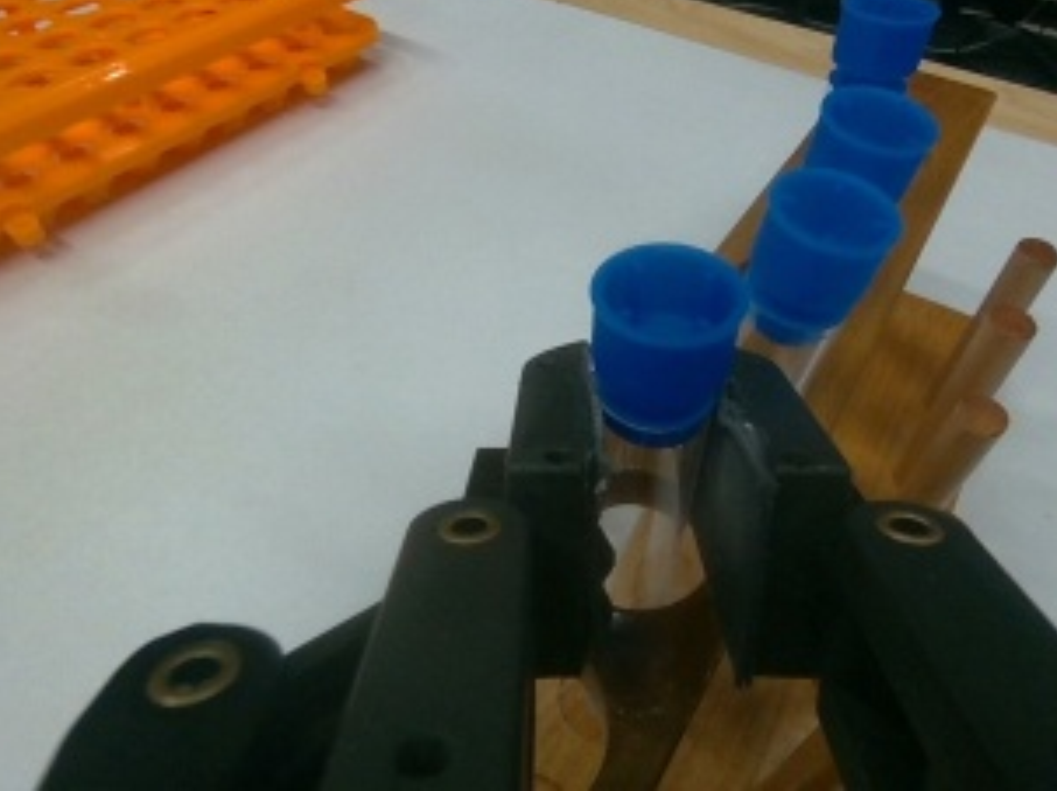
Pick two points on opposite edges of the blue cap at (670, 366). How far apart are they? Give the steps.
Actual span ~ 2.2 cm
Edge pixels: (670, 246), (670, 446)
Span in pixels = 446 - 246 = 200 px
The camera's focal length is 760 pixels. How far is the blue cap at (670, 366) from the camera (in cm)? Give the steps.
Distance from the camera = focal length * actual span / span in pixels = 760 * 2.2 / 200 = 8.4 cm
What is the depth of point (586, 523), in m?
0.076
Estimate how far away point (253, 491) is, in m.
0.210
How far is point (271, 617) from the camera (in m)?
0.185
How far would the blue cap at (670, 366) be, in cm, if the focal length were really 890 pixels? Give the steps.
Distance from the camera = focal length * actual span / span in pixels = 890 * 2.2 / 200 = 9.8 cm
